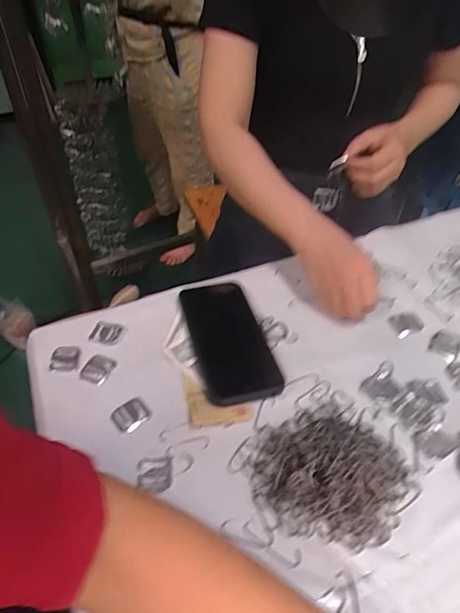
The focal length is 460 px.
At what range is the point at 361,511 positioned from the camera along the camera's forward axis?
370mm

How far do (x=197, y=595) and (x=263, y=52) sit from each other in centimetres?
68.8

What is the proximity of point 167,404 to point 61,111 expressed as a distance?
1.174m

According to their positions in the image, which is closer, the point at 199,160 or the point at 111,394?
the point at 111,394

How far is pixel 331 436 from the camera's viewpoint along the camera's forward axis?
15.50 inches

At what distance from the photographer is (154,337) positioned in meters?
0.516

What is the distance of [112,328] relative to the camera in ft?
1.710

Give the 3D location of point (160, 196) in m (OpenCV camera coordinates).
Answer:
(-0.309, -0.488, 2.033)

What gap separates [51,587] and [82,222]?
5.061ft

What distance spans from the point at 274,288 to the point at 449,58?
1.567 ft

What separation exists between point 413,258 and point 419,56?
0.981ft

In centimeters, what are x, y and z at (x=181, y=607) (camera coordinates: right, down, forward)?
(-2.7, 16.8, 25.4)

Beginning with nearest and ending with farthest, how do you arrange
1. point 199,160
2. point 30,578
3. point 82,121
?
point 30,578 < point 82,121 < point 199,160

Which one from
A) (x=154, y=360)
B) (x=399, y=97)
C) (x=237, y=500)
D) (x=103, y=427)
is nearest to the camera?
(x=237, y=500)

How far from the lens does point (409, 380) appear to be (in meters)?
0.482

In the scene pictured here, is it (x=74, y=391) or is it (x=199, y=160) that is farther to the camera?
(x=199, y=160)

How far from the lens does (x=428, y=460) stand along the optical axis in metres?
0.419

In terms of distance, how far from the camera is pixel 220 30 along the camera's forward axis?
1.996ft

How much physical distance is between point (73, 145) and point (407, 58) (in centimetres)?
109.9

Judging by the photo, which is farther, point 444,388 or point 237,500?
point 444,388

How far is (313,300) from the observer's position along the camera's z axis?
0.579 meters

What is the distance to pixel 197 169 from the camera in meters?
1.637

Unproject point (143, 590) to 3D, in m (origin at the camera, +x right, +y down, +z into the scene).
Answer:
(-0.048, 0.157, 0.253)
